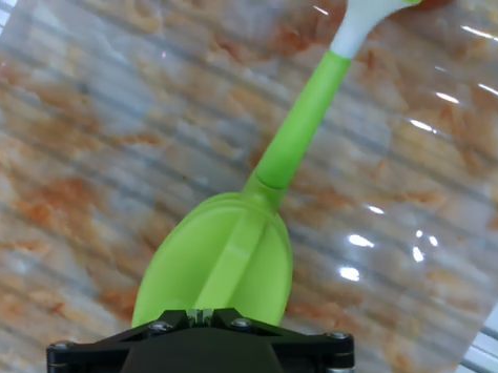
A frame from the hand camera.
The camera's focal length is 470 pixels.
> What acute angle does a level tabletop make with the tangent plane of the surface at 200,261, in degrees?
8
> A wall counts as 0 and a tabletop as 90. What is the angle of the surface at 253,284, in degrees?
72
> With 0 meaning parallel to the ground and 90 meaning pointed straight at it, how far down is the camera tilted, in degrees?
89
